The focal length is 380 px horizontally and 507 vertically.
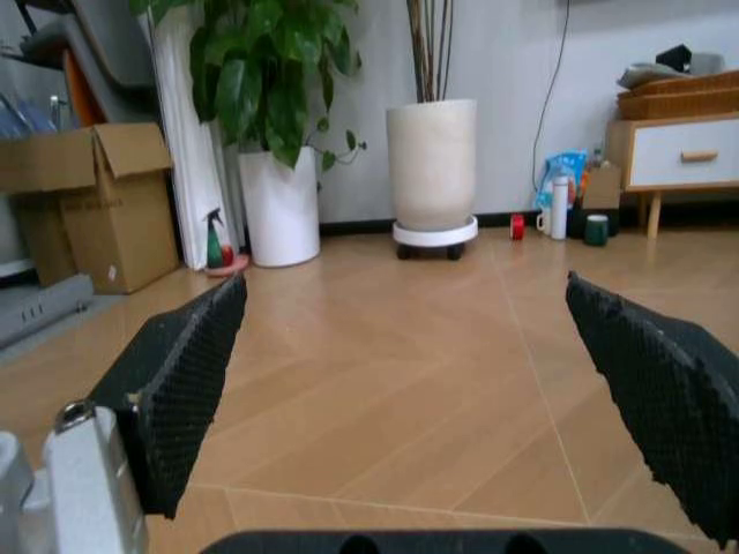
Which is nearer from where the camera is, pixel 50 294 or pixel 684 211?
pixel 50 294

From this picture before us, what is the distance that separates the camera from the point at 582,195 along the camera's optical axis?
171.1 centimetres

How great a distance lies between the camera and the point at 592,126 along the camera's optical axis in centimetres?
185.0

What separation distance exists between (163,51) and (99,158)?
47.0cm

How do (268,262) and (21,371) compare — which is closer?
(21,371)

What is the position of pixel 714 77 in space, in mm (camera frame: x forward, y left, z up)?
(1458, -1363, 594)

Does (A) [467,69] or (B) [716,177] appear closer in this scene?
(B) [716,177]

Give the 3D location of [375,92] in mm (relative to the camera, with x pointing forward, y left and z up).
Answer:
(2047, -50, 767)

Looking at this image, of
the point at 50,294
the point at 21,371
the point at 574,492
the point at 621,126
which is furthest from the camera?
the point at 621,126

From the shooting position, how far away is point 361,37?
78.84 inches

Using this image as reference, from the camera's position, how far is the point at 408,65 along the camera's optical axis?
1.98 m

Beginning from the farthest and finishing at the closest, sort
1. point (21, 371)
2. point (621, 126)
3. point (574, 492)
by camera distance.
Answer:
point (621, 126) → point (21, 371) → point (574, 492)

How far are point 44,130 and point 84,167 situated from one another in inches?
18.41

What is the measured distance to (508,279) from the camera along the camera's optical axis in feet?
4.58

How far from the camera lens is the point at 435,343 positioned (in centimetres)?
105.6

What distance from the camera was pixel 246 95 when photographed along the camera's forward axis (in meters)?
1.52

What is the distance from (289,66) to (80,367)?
114.4 centimetres

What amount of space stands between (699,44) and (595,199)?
71.9cm

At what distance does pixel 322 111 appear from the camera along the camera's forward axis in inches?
82.48

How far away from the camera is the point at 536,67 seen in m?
1.85

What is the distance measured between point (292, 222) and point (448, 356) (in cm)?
103.7

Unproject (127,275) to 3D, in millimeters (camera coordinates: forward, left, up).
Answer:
(1662, 1070, 15)

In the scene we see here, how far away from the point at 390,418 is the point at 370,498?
18.0 centimetres
